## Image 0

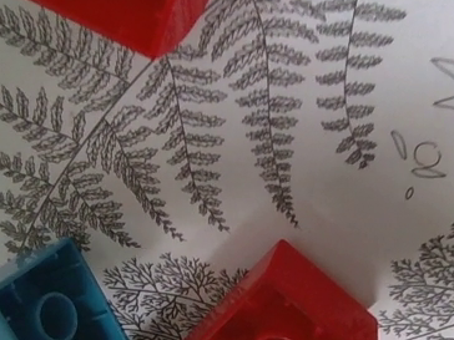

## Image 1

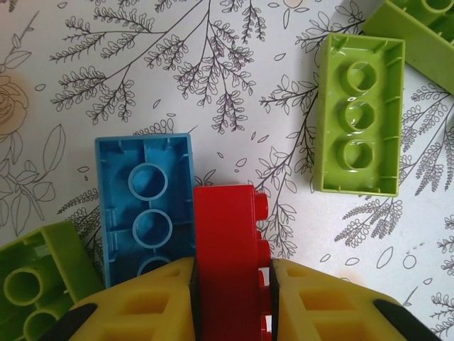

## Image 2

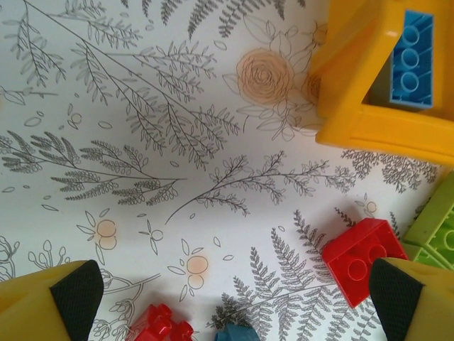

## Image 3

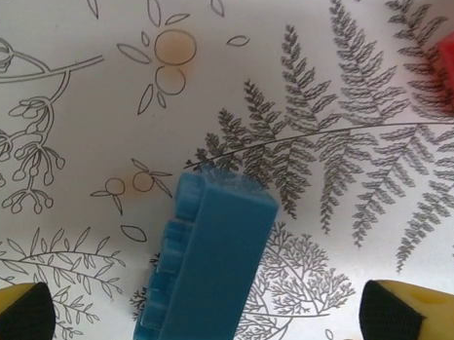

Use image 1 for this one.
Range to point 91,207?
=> approx. 11.8 centimetres
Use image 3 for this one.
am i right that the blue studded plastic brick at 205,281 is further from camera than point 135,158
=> no
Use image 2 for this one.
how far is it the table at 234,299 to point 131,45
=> approx. 17.1 centimetres
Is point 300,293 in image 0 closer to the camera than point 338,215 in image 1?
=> yes
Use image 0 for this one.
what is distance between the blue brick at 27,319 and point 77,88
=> approx. 5.6 centimetres
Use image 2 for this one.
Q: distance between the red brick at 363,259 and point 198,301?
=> approx. 10.3 centimetres
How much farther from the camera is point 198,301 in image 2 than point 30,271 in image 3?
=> 4.6 centimetres
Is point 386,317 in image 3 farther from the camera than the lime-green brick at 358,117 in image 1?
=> no
